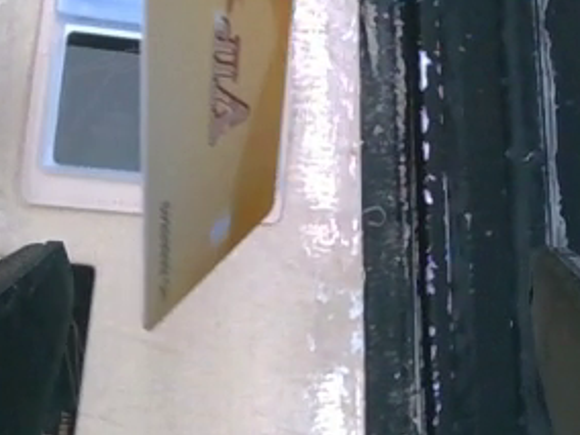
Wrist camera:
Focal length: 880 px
In the real scene, the spot at (x=421, y=366) and the spot at (x=192, y=266) are separated by 22 centimeters, point to point.
Looking through the camera, the spot at (x=88, y=25) is about 35 centimeters away.
For the spot at (x=213, y=188) versus the spot at (x=342, y=358), closer to the camera is the spot at (x=213, y=188).
Seen from the camera, the spot at (x=421, y=366) lies at a depth of 39 centimeters.
The spot at (x=558, y=66) sits 40 centimeters from the camera.
The camera depth at the spot at (x=192, y=266) is 19 centimeters.
